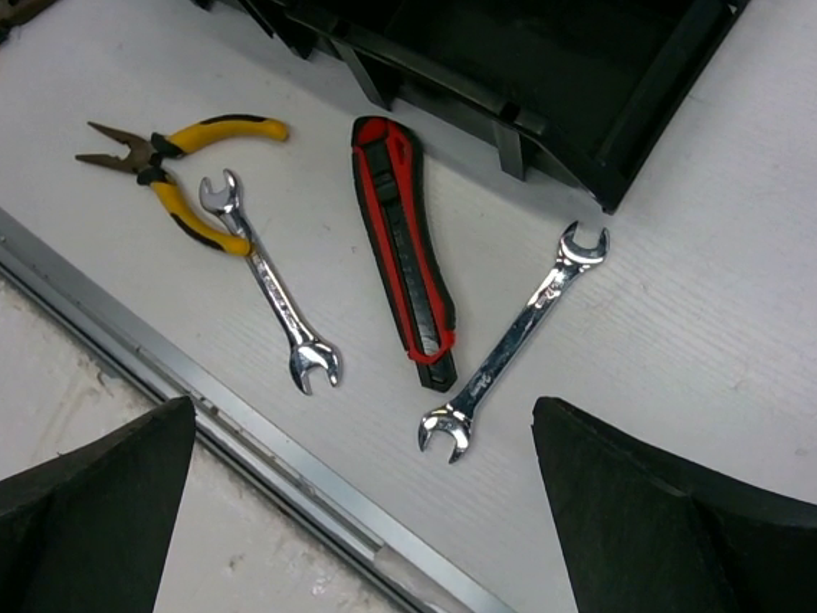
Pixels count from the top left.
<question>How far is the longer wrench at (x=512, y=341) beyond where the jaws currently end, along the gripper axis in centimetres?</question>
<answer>10.9 centimeters</answer>
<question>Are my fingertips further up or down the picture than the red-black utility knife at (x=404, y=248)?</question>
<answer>down</answer>
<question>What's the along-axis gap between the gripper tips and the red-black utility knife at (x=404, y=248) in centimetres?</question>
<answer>15.2 centimeters</answer>
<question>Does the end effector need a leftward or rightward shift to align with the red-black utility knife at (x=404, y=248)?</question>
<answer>right</answer>
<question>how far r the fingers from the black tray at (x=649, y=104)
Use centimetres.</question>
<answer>20.7 centimeters</answer>
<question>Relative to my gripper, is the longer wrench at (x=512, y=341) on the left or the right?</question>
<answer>right</answer>
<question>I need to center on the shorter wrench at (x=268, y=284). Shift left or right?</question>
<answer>left</answer>
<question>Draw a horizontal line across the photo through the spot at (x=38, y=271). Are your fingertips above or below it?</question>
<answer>below</answer>
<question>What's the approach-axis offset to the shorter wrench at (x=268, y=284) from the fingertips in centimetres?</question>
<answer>16.4 centimeters</answer>
